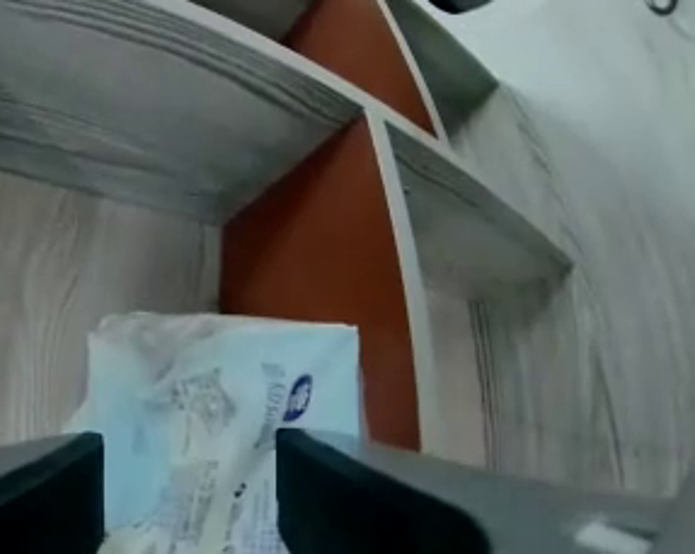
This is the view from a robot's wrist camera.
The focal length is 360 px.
Prompt: If you measured from the camera, would the surface at x=175, y=209 or the surface at x=478, y=143 be closer?
Response: The surface at x=175, y=209

Prompt: Measure the straight-line distance from the surface at x=119, y=44 to the surface at x=20, y=10.
Response: 3.9 cm

Prompt: Check which of the surface at x=190, y=42 and the surface at x=173, y=141 is farther from the camera.
Response: The surface at x=173, y=141

Prompt: What's the z-distance of the surface at x=529, y=141 from the camera?
Response: 42.8 cm

Prompt: Report the depth value at the surface at x=119, y=44.
Response: 10.1 cm

Prompt: What's the range from the camera to the surface at x=20, y=10?
Response: 7.2 cm

Prompt: Estimate the real-world distance between the surface at x=478, y=143 and the surface at x=173, y=141.
Response: 41.5 cm

